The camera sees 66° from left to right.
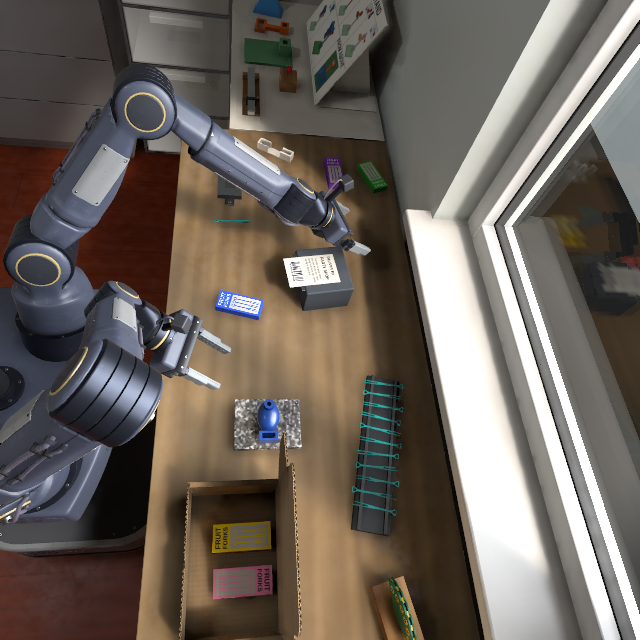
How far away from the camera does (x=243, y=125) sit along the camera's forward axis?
138.0cm

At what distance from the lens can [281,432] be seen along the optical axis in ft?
3.140

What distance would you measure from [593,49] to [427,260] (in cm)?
46.4

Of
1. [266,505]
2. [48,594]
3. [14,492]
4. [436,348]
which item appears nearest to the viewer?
[14,492]

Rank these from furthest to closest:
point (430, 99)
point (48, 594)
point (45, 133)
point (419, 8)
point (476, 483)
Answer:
point (45, 133) → point (48, 594) → point (419, 8) → point (430, 99) → point (476, 483)

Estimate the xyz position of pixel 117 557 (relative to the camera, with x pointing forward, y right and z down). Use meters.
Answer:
(1.463, -0.603, 0.707)

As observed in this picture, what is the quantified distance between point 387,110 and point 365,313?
70.5cm

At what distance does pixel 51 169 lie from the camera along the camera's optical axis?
2.123 metres

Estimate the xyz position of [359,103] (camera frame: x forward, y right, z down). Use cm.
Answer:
(150.5, 12.1, -66.3)

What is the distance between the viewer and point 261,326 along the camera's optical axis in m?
1.081

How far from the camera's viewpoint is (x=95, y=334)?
1.932 ft

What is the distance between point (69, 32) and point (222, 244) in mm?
1167

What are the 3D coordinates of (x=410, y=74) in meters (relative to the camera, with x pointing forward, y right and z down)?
(1.284, 0.237, -0.642)

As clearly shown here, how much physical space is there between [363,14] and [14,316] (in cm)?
118.8

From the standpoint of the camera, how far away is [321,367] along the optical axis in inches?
41.58

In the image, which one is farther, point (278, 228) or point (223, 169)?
point (278, 228)

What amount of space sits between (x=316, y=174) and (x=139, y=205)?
3.577 feet

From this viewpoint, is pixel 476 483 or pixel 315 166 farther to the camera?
pixel 315 166

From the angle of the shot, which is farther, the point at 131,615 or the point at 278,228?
the point at 131,615

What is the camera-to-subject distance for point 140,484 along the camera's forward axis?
1338 millimetres

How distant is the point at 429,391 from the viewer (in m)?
1.070

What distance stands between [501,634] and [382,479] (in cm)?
30.9

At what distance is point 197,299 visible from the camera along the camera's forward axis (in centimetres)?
108.8
